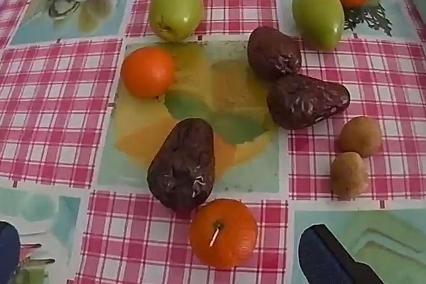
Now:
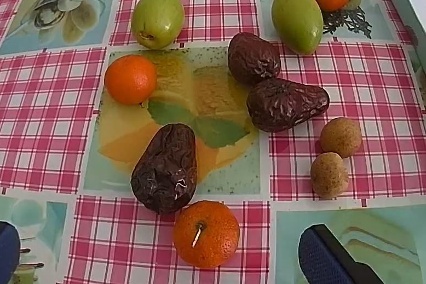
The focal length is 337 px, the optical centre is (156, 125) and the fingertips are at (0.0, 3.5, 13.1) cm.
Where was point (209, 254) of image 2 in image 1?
[226, 253]
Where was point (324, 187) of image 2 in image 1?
[344, 188]
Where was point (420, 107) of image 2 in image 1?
out of view
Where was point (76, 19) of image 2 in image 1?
[91, 10]
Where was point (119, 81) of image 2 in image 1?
[135, 74]
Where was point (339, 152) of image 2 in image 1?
[359, 152]
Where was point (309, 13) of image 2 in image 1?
[330, 9]
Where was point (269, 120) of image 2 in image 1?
[289, 117]
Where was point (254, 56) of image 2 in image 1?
[275, 51]
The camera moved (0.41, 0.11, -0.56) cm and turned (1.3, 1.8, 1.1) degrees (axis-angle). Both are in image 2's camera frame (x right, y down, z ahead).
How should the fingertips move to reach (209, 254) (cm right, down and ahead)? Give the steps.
Match in image 1: (226, 253)
Lens distortion: too large to triangulate
Depth ≈ 16.0 cm
Right of the camera ≈ 2.7 cm
Down from the camera ≈ 6.5 cm
From the fingertips = (right, down, depth) - fingertips = (2.7, 6.5, 16.0) - (0.0, 3.5, 13.1) = (2.7, 3.0, 2.9) cm
Would the fingertips close on that exact spot? no
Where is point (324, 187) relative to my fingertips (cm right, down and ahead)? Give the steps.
Match in image 1: (344, 188)
Lens distortion: too large to triangulate
Depth ≈ 17.2 cm
Right of the camera ≈ 9.6 cm
Down from the camera ≈ 3.5 cm
From the fingertips = (right, down, depth) - fingertips = (9.6, 3.5, 17.2) - (0.0, 3.5, 13.1) = (9.6, 0.0, 4.1) cm
Would the fingertips close on that exact spot? no
